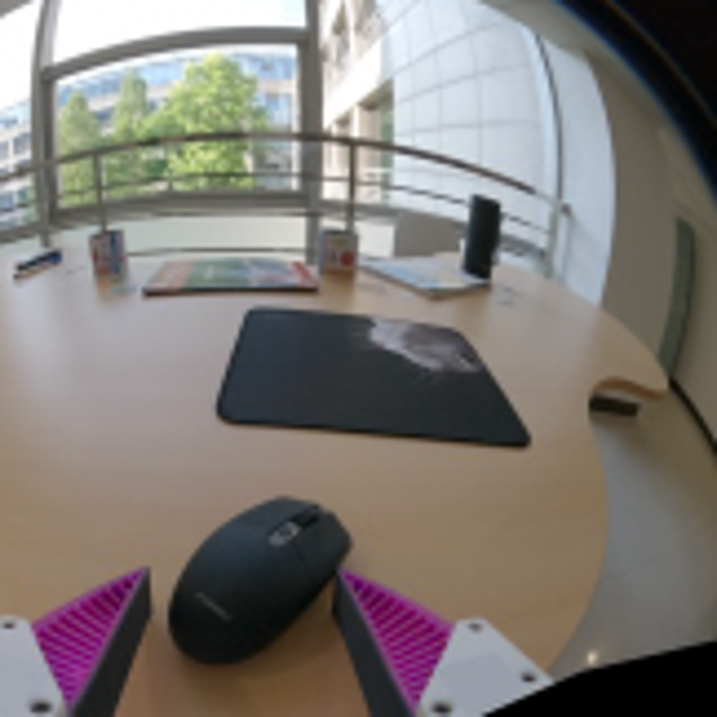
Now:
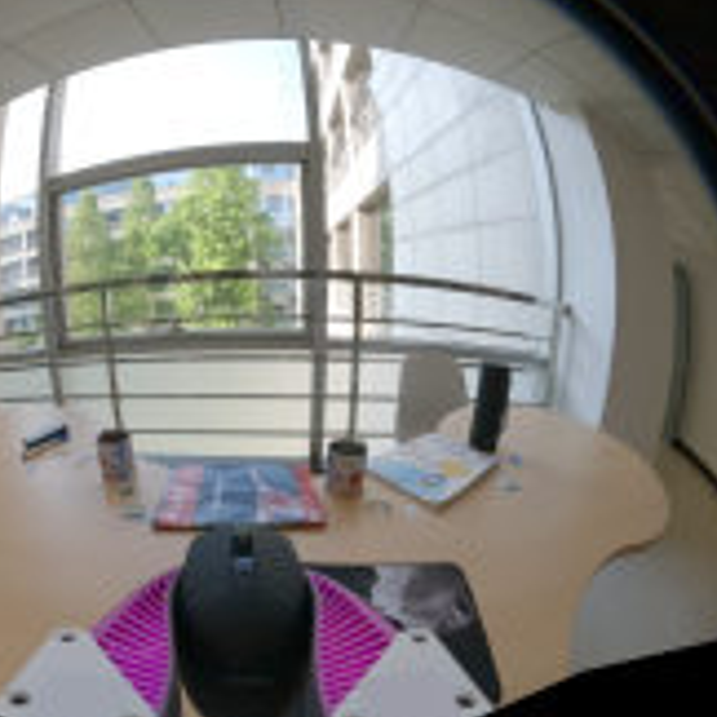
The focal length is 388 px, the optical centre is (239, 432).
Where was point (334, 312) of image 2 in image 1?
[329, 173]
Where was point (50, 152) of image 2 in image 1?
[45, 45]
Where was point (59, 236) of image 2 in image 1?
[52, 117]
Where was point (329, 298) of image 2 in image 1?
[325, 160]
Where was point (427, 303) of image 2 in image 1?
[426, 178]
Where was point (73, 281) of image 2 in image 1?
[64, 154]
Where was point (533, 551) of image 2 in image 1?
[533, 344]
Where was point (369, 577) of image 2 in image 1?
[366, 324]
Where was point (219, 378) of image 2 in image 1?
[211, 234]
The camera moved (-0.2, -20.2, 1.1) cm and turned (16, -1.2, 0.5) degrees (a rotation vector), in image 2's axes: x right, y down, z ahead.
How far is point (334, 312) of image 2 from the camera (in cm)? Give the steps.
Match in image 1: (329, 173)
Lens distortion: too large to triangulate
Depth: about 190.4 cm
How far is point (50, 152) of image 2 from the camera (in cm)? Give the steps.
Match in image 1: (45, 45)
Lens distortion: too large to triangulate
Depth: about 163.4 cm
